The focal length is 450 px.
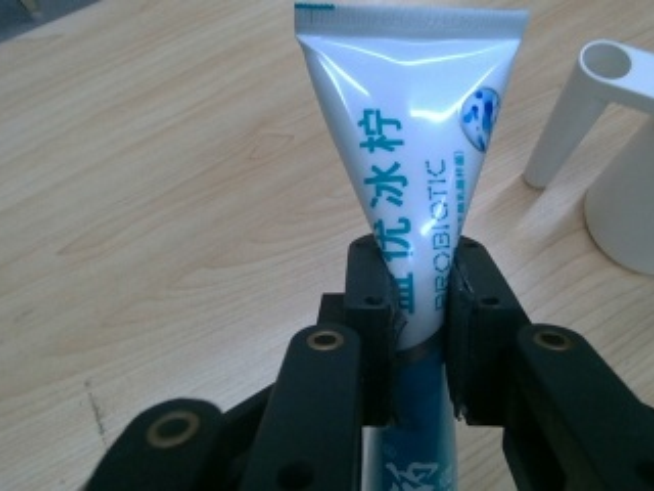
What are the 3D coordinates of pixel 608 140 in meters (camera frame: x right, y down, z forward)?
(0.180, -0.067, 0.267)

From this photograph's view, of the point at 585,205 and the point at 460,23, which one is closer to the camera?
the point at 460,23

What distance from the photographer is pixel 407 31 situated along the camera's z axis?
0.079 meters

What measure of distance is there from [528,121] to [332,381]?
271 millimetres

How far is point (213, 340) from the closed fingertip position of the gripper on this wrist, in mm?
164

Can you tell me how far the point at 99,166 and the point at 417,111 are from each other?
0.273 m

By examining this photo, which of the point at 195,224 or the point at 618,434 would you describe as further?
the point at 195,224

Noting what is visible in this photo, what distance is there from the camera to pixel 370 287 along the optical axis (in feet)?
0.273

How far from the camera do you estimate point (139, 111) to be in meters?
0.310

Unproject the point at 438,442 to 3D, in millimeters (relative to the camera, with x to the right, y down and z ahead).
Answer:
(24, 43, 94)

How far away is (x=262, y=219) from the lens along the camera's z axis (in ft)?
0.891

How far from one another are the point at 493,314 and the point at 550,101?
0.262 meters

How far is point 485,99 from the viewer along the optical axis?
0.260 ft

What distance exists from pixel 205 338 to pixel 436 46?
8.24 inches

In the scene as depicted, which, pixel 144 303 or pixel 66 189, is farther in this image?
pixel 66 189

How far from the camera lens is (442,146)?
0.264 feet

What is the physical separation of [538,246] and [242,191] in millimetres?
181

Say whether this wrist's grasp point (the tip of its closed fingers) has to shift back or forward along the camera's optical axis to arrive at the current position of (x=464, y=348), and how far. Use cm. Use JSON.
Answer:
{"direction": "back", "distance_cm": 3.3}

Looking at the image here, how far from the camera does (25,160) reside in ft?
1.001

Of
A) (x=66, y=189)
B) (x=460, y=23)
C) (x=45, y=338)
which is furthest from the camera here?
(x=66, y=189)

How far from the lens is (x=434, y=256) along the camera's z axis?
0.087 m

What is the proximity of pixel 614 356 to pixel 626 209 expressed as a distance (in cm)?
7.9

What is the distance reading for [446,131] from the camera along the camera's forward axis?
0.080 metres

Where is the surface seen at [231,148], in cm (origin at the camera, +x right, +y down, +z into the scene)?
(-6.0, -6.2, 29.2)

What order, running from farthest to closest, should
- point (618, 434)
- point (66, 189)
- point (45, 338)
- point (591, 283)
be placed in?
point (66, 189), point (45, 338), point (591, 283), point (618, 434)

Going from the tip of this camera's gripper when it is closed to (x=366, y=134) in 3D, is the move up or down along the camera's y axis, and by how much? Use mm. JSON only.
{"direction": "up", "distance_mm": 28}

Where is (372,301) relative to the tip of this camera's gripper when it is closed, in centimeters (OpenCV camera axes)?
(-1.2, 0.3, -3.2)
